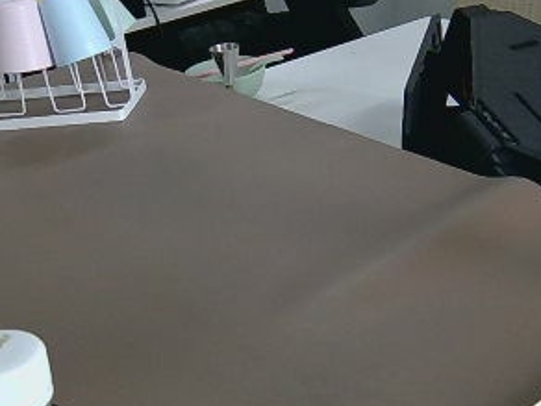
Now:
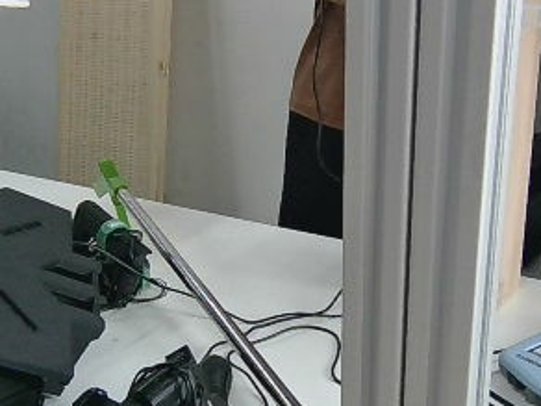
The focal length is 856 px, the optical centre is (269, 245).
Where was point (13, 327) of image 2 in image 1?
[532, 123]
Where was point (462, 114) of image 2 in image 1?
out of view
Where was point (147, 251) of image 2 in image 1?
out of view
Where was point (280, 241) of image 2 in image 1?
out of view
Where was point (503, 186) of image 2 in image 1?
out of view
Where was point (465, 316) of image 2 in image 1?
out of view
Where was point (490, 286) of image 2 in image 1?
out of view
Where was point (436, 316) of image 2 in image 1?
out of view
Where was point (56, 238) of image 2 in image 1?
out of view
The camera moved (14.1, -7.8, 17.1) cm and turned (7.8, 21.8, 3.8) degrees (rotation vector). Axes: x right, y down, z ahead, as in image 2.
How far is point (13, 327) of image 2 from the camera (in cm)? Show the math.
In image 1: (532, 123)
Lens distortion: small
Corrected for the turn = (532, 123) rotated by (-7.8, -21.8, -3.8) degrees = (193, 238)
Parallax in x = 193 - 13 = 180 px
Pixels from centre = 193 - 269 = -76 px
Depth = (focal length × move right - pixels from centre × move ahead) / parallax = (856 × 14.1 - (-76) × 17.1) / 180 = (12069.6 - (-1299.6)) / 180 = 13369.2 / 180 = 74.3 cm
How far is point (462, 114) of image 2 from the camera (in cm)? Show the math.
In image 1: out of view, so can't triangulate
Depth ≈ 32.6 cm
